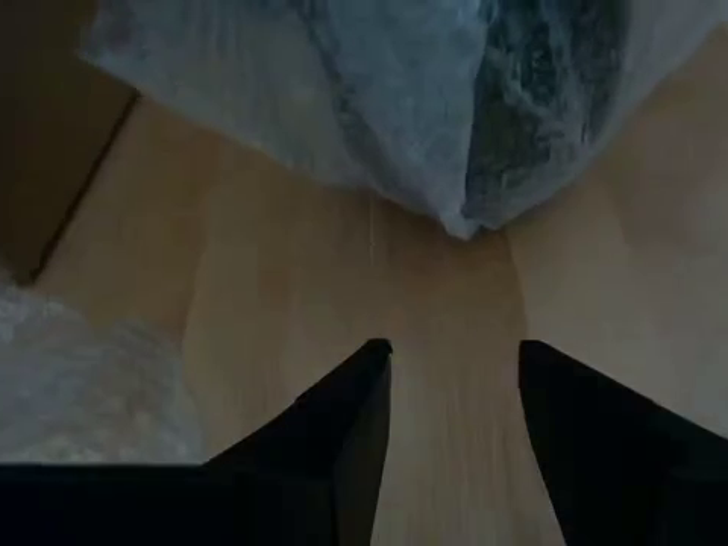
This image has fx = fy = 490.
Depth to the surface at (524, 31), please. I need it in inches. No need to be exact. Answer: 5 inches or so.
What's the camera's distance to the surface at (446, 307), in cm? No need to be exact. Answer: Somewhere near 18 centimetres.
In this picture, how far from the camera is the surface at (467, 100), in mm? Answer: Estimated at 124 millimetres.
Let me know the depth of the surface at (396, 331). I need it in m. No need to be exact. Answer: I'd say 0.18 metres.
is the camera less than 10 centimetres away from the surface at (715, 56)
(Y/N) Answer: N
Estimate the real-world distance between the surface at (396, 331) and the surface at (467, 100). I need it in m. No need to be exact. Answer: It's about 0.09 metres.
